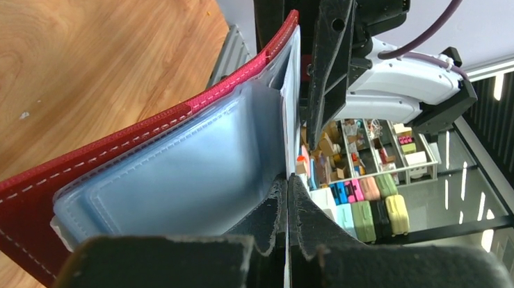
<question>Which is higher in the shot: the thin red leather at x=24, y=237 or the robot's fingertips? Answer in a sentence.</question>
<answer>In the shot, the robot's fingertips appear higher than the thin red leather at x=24, y=237.</answer>
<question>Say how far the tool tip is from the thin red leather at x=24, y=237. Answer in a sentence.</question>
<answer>The thin red leather at x=24, y=237 is 99 mm away.</answer>
